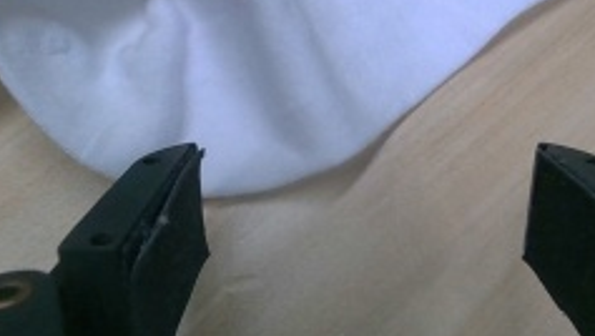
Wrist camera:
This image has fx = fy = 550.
The estimated depth of point <262, 254> from the camera is 0.12 m.
As the crow flies, point <465, 13> to point <264, 56> is 0.06 m.
In this image, the depth of point <490, 174> is roughly 0.13 m.
